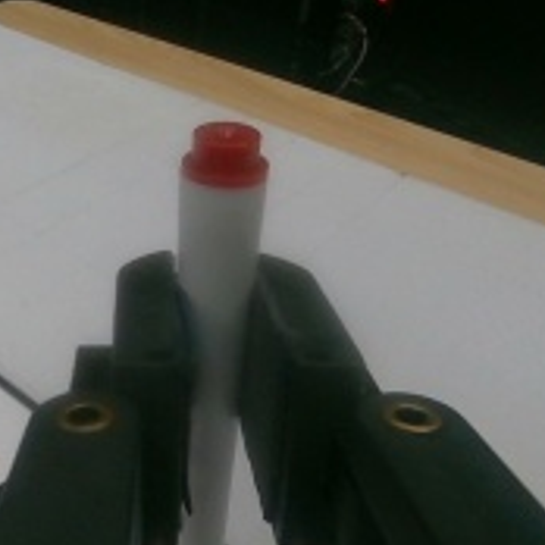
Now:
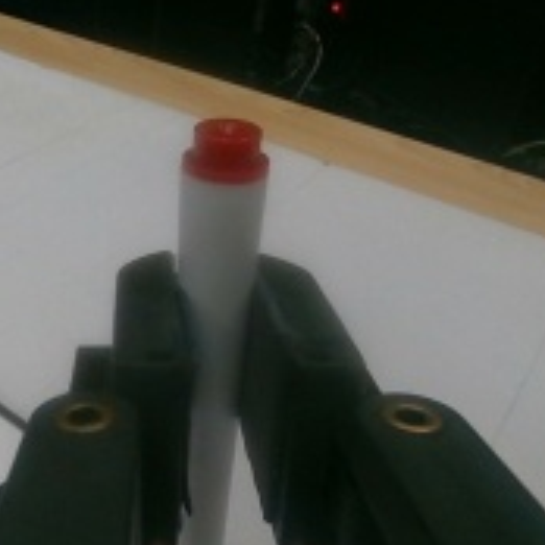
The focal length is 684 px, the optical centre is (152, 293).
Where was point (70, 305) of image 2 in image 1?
hidden
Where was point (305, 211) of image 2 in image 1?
[384, 227]
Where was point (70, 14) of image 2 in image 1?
[113, 2]
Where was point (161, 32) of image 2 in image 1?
[204, 22]
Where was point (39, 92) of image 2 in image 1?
[99, 91]
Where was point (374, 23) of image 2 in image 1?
[422, 15]
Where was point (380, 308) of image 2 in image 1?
[471, 337]
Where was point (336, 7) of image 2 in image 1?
out of view
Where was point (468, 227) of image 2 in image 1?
out of view
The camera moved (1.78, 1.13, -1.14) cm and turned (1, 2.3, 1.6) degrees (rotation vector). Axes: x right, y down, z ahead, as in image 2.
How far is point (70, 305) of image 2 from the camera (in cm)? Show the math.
Match in image 1: hidden, so can't triangulate
Estimated depth ≈ 25.0 cm
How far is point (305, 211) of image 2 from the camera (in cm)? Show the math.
Match in image 1: (384, 227)
Lens distortion: small
Corrected for the turn = (384, 227) rotated by (-1, -2.3, -1.6) degrees = (352, 234)
Parallax in x = 352 - 305 = 47 px
Pixels from centre = 352 - 152 = 200 px
Depth = (focal length · move right - pixels from centre · move ahead) / parallax = (684 · 1.78 - 200 · (-1.14)) / 47 = (1217.52 - (-228)) / 47 = 1445.52 / 47 = 30.8 cm
